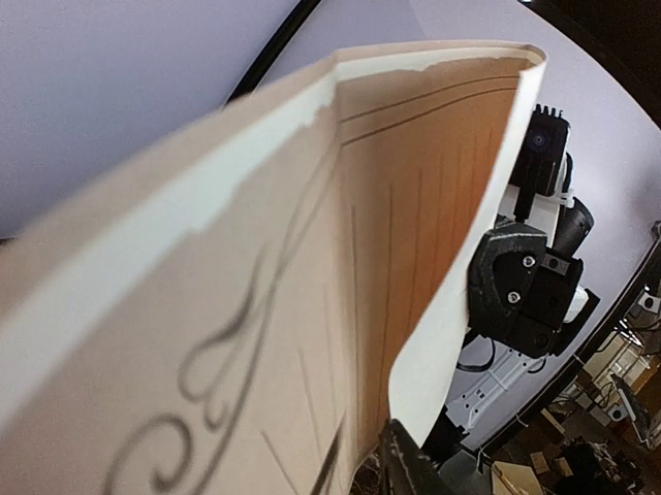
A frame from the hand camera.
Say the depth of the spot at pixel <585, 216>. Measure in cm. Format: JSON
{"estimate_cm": 23.3}
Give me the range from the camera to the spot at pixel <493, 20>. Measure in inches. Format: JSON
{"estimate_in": 24.0}
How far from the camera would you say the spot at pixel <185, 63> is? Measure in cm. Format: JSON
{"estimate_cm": 57.7}
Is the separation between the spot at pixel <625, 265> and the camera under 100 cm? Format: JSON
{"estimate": true}
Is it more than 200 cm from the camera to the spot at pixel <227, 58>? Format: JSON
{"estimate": false}
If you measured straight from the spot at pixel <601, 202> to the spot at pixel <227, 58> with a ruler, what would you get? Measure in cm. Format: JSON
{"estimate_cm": 87.3}
